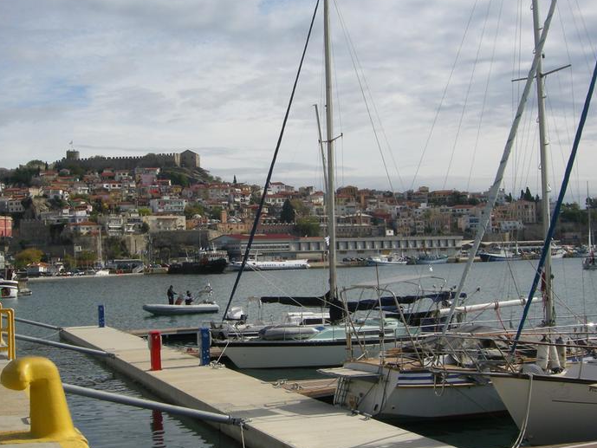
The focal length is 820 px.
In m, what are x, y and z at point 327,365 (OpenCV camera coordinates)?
(0.74, 3.67, 21.36)

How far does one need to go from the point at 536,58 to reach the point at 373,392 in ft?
26.0

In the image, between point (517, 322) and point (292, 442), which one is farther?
point (517, 322)

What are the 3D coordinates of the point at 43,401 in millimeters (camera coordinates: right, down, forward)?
(-2770, 1933, 8827)

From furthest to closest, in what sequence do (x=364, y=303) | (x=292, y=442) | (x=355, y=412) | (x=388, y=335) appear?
(x=364, y=303), (x=388, y=335), (x=355, y=412), (x=292, y=442)

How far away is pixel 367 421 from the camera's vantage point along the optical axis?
12.0 meters

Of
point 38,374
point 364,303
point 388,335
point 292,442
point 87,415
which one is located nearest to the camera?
point 38,374

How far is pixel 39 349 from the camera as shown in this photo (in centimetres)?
2615

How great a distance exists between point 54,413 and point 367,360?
6664 millimetres

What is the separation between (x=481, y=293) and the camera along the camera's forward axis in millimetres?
54719

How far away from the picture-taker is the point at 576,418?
11516mm

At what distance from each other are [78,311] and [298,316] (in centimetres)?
3021

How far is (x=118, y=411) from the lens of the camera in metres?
15.6

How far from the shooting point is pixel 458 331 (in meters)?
17.4

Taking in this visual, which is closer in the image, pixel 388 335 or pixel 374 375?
pixel 374 375

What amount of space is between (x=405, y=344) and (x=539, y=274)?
2.68 metres

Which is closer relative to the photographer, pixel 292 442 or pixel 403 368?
pixel 292 442

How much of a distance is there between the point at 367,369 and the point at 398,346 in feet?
12.0

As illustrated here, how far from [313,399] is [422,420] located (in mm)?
1856

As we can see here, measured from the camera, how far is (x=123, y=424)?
47.5ft

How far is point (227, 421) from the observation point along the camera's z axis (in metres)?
11.3

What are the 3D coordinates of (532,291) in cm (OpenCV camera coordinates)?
(370, 107, 1316)

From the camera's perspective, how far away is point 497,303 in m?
20.1
